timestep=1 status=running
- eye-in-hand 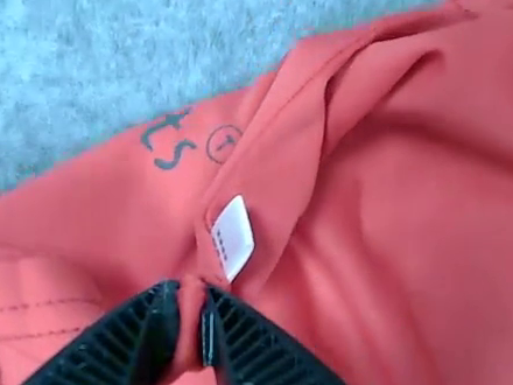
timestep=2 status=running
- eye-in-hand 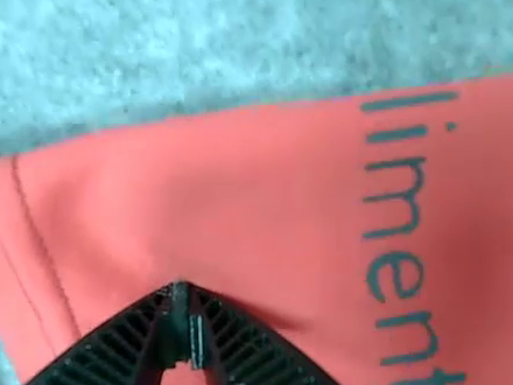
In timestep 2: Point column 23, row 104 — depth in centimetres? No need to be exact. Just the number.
11

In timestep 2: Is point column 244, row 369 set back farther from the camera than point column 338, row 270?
No.

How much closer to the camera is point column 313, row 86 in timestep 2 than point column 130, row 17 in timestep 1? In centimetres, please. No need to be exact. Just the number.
3

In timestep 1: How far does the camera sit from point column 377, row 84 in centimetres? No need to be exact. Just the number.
15

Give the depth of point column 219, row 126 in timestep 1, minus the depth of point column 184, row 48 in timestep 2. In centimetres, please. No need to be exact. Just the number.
3

